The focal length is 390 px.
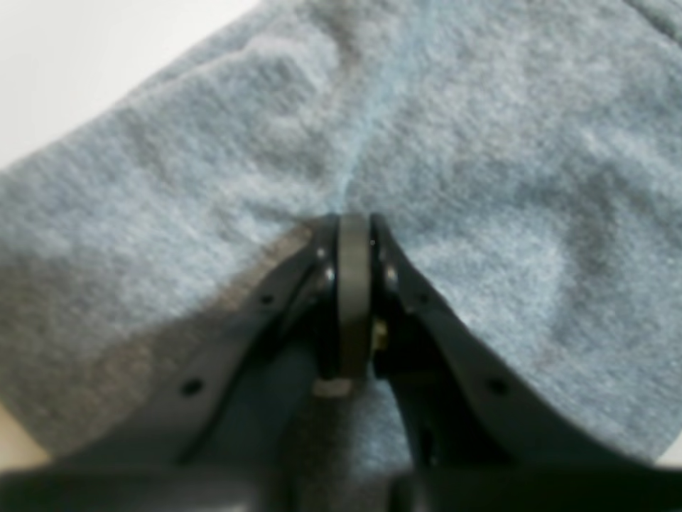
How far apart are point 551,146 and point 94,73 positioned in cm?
12.9

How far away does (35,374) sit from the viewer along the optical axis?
0.106 meters

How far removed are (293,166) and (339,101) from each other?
2.3 centimetres

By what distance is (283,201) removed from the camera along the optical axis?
0.113 meters

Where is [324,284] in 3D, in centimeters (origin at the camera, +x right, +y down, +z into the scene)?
(-0.4, 0.7, 9.3)

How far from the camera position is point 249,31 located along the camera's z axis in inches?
4.15

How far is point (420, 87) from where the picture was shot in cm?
11.4

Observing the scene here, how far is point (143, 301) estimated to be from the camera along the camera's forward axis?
10.6 cm

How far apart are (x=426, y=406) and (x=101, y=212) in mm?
95

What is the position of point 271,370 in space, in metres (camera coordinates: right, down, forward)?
(-0.014, 0.023, 0.077)

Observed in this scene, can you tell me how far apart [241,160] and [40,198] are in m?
0.052

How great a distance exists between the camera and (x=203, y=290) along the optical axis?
11.0 centimetres

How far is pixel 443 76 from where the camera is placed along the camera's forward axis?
0.376ft

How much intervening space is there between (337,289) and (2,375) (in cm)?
9.4

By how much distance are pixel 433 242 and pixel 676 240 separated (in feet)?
0.274

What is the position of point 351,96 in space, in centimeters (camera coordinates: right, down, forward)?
(0.3, -4.5, 11.0)

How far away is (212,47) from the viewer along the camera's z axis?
0.105 meters

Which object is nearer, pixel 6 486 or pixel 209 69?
pixel 6 486

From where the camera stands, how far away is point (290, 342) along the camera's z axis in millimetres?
83

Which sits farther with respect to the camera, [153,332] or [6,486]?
[153,332]
